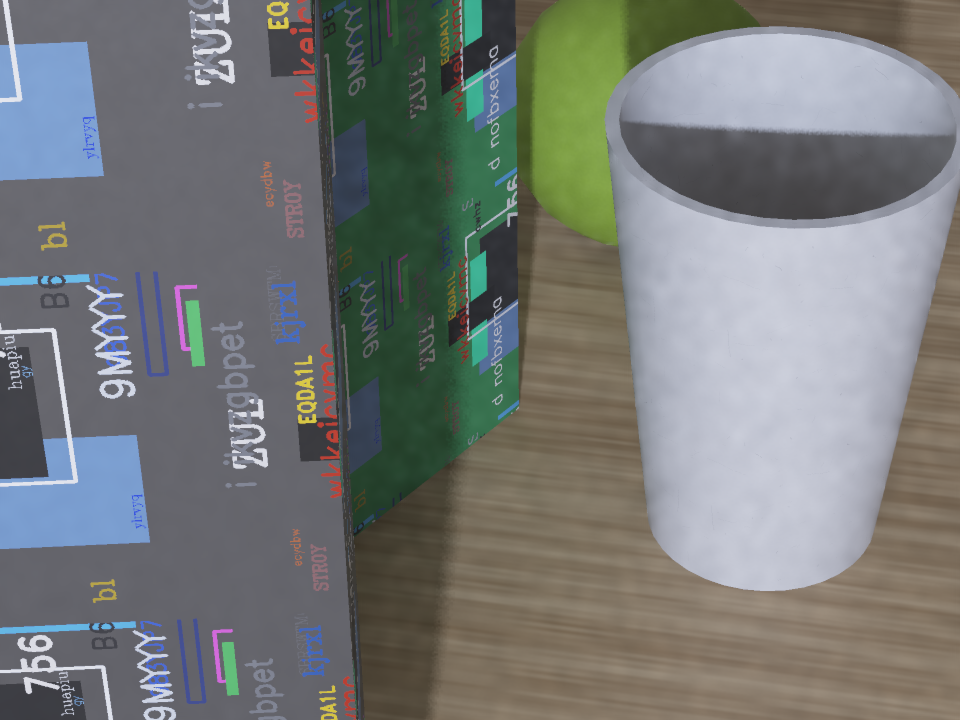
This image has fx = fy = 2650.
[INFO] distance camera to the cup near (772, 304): 53.4 cm
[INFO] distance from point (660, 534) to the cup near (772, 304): 8.9 cm
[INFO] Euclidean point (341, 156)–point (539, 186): 13.6 cm
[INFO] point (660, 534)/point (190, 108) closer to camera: point (190, 108)
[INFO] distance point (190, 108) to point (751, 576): 28.3 cm
